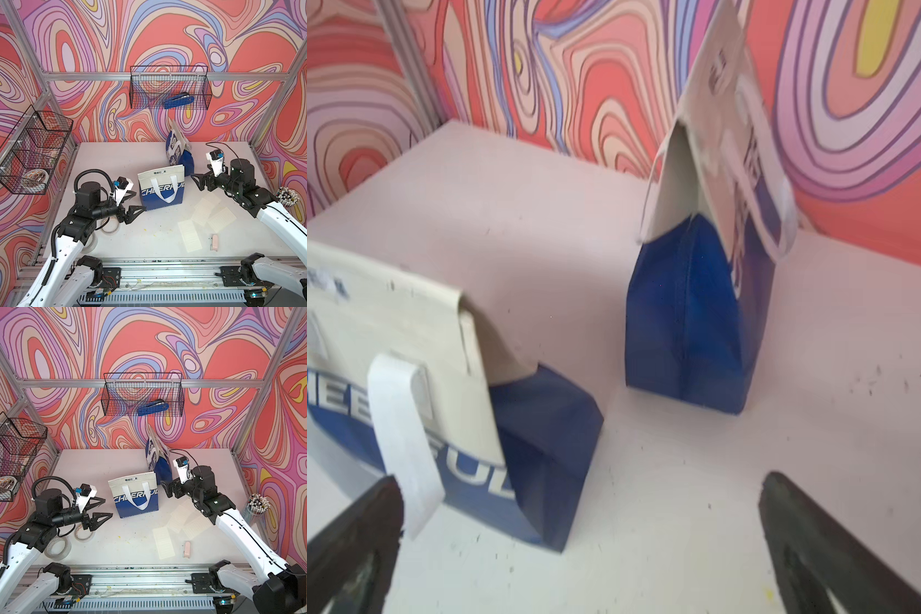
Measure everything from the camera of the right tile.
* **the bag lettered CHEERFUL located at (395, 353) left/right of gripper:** left
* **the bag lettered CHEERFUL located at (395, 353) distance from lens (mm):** 175
